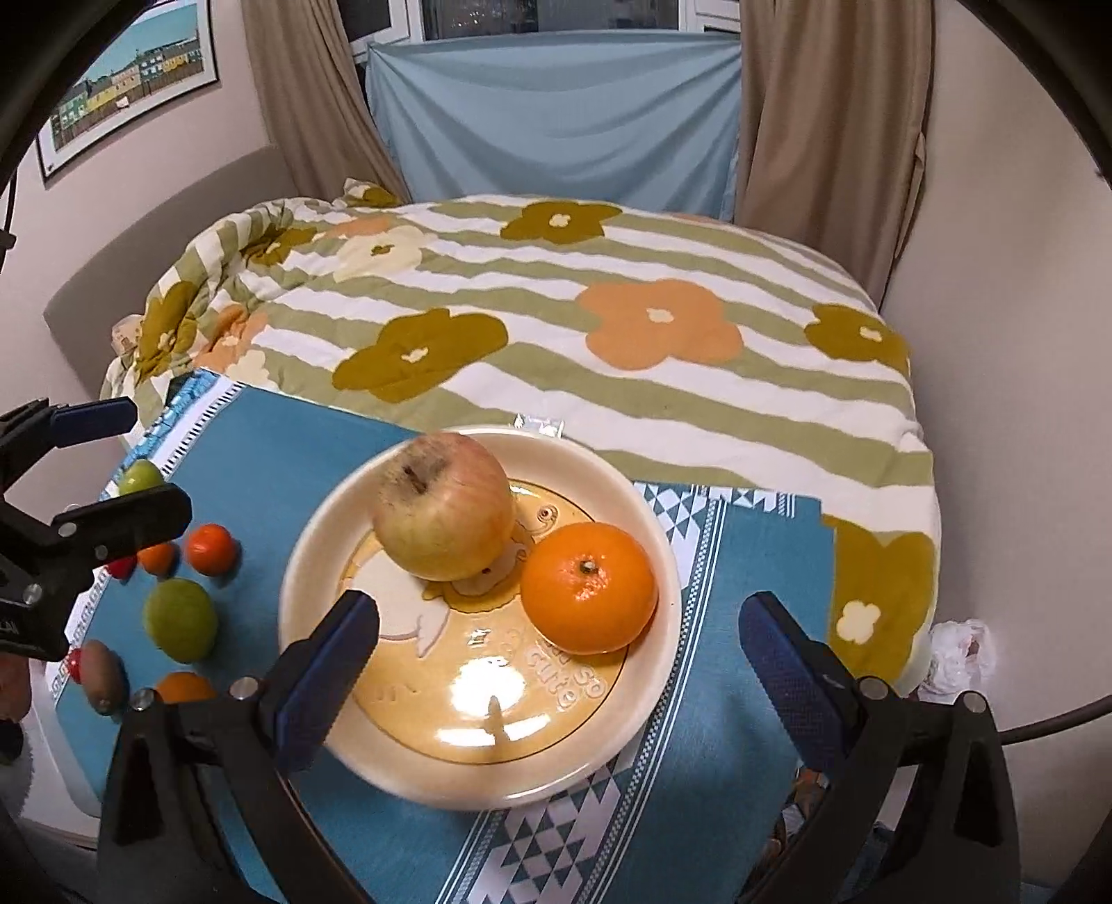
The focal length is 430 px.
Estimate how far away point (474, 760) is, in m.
0.16
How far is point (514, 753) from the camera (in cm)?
16.4
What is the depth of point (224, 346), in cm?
76.9
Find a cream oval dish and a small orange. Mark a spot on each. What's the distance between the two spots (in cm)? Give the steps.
Cream oval dish: pixel (465, 711), depth: about 17.9 cm
Small orange: pixel (589, 585), depth: about 16.6 cm
Offset across the image: about 8.9 cm
Depth offset = 17.9 - 16.6 = 1.3 cm
Distance = sqrt(offset across the image^2 + depth offset^2) = sqrt(8.9^2 + 1.3^2) = 9.0 cm
